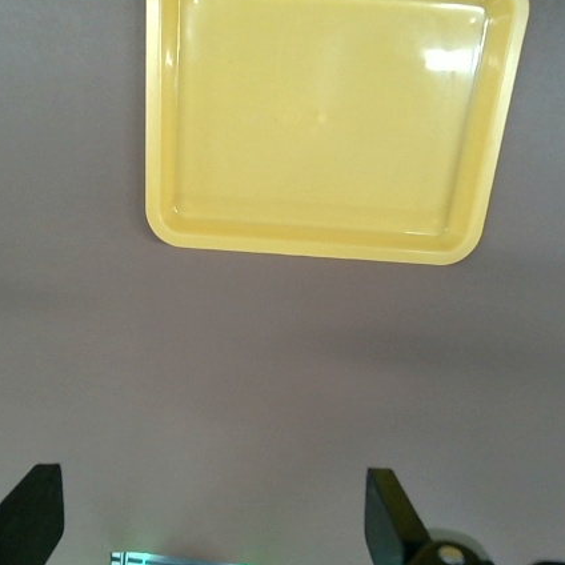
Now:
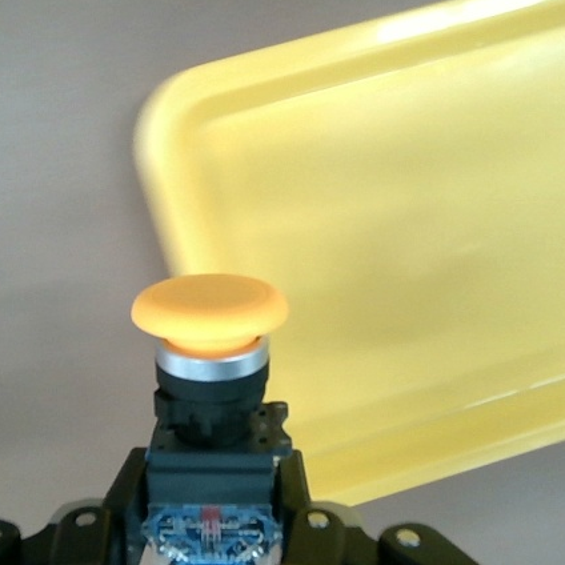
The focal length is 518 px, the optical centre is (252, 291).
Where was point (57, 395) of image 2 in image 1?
[52, 116]
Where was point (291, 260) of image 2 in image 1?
[210, 84]
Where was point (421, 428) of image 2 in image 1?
[259, 226]
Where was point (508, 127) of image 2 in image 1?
[362, 49]
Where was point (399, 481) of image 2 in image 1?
[230, 244]
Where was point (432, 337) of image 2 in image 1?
[282, 168]
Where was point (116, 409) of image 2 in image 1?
[82, 139]
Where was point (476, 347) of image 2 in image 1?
[308, 186]
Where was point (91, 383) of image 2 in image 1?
[73, 116]
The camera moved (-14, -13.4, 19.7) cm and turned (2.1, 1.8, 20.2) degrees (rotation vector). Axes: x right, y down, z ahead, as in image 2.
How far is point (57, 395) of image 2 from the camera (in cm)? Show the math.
Match in image 1: (52, 116)
Lens distortion: small
With the camera's turn undone = (52, 116) rotated by (-2.1, -1.8, -20.2) degrees = (-10, 217)
Shift in y = 217 − 395 = -178 px
Pixels from centre = 217 − 291 = -74 px
Depth = (focal length × move down − pixels from centre × move ahead) / shift = (518 × (-13.4) − (-74) × 19.7) / (-178) = (-6941.2 − (-1457.8)) / (-178) = -5483.4 / (-178) = 30.8 cm
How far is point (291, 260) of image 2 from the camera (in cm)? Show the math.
Match in image 1: (210, 84)
Lens distortion: small
With the camera's turn undone = (210, 84) rotated by (-2.1, -1.8, -20.2) degrees = (129, 134)
Shift in x = 129 − 291 = -162 px
Pixels from centre = 129 − 252 = -123 px
Depth = (focal length × move right − pixels from centre × move ahead) / shift = (518 × (-14) − (-123) × 19.7) / (-162) = (-7252 − (-2423.1)) / (-162) = -4828.9 / (-162) = 29.8 cm
